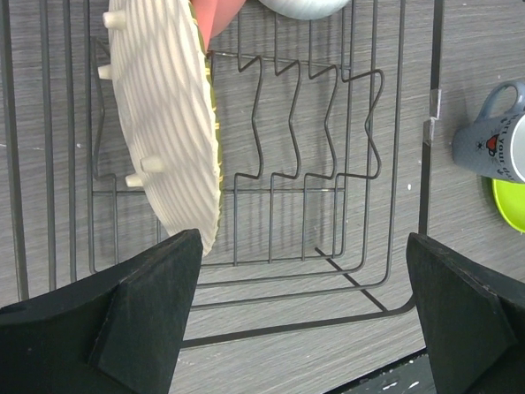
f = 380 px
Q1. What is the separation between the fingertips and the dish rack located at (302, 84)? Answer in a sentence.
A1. I estimate 23 centimetres.

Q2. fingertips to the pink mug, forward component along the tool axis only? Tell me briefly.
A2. 14 centimetres.

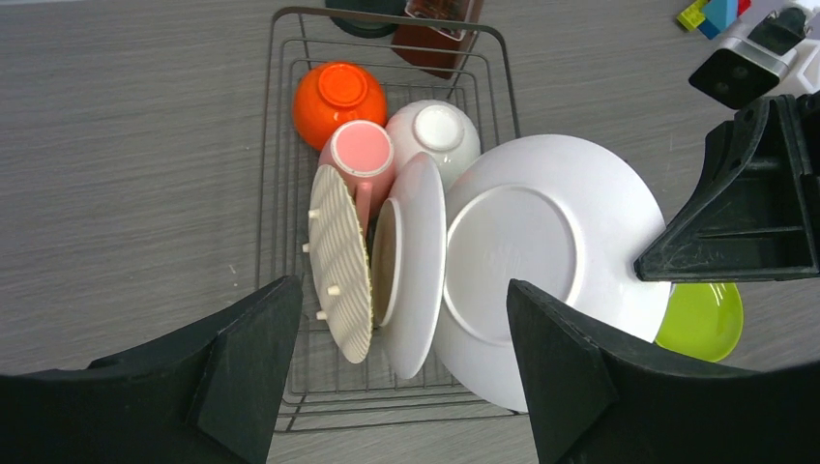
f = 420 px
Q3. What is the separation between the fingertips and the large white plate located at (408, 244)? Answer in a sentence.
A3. I estimate 14 centimetres.

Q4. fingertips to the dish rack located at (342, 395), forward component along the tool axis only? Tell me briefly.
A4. 7 centimetres.

